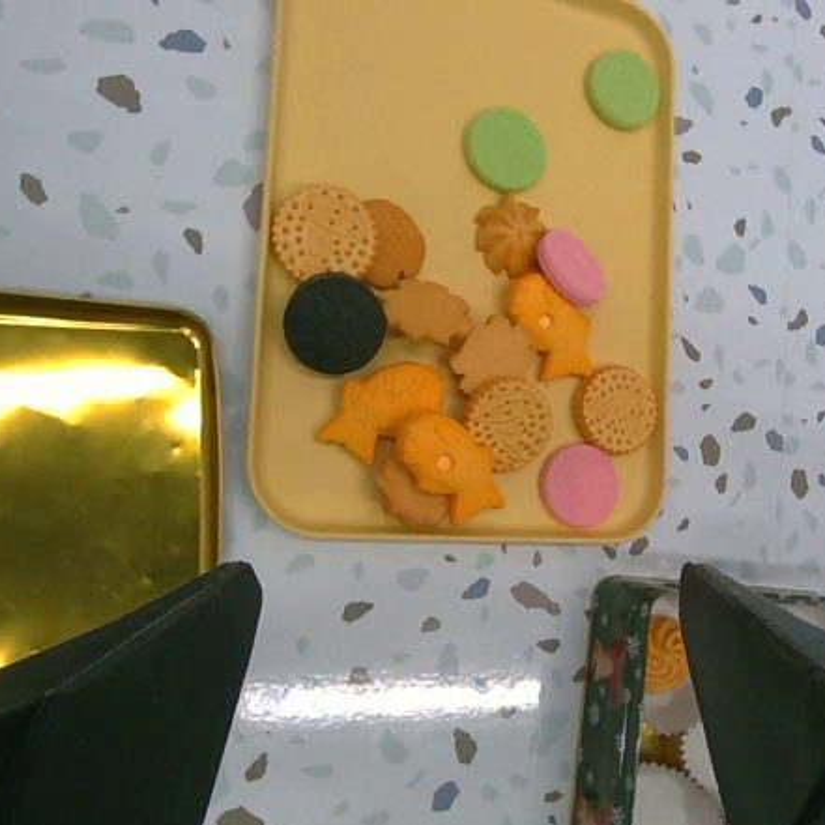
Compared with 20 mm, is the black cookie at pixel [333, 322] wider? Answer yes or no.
Yes
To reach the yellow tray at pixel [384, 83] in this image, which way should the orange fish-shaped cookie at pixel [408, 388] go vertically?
up
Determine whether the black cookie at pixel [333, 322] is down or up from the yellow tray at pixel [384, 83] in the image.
down
